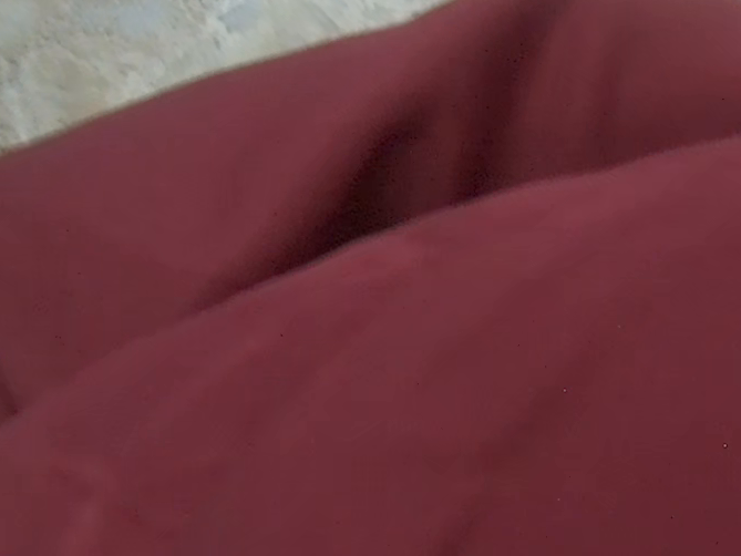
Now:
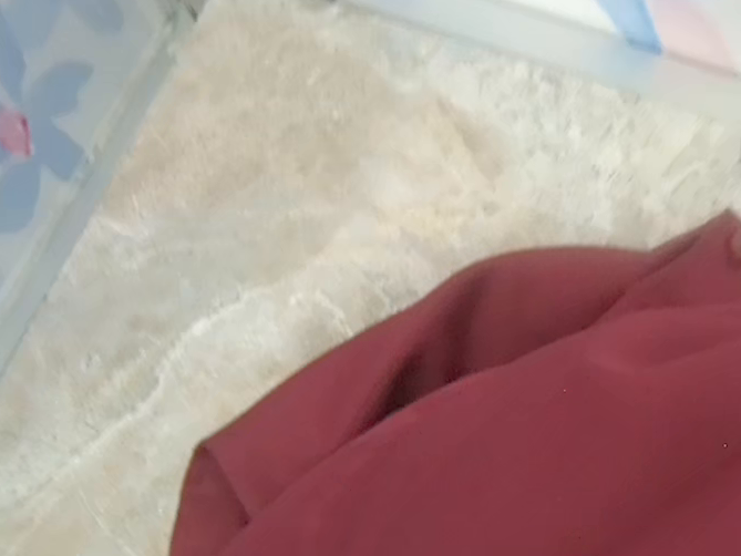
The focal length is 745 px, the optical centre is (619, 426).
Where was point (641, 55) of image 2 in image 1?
out of view
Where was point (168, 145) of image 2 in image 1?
out of view
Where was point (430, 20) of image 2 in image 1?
out of view
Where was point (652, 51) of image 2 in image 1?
out of view
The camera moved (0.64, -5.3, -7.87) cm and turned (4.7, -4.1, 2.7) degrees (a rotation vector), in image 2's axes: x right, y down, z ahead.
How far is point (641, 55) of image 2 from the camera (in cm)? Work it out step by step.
Same point in image 1: out of view, so can't triangulate
Estimated depth ≈ 29.5 cm
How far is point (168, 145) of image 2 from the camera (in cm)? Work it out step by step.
Same point in image 1: out of view, so can't triangulate
Estimated depth ≈ 25.5 cm
